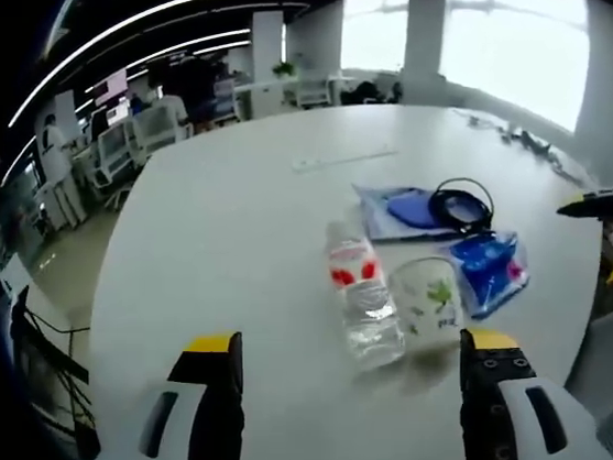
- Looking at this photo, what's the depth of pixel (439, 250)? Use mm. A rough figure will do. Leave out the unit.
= 278
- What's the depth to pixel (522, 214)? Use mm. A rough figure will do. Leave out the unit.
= 323
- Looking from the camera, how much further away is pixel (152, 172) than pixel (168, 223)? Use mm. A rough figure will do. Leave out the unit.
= 223
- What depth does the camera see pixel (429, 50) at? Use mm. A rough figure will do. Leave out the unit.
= 1916
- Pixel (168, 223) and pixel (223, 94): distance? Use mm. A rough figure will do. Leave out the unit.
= 2652
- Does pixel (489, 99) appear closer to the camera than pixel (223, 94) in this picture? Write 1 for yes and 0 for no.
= 1
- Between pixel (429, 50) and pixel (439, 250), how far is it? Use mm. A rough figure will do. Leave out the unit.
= 3035
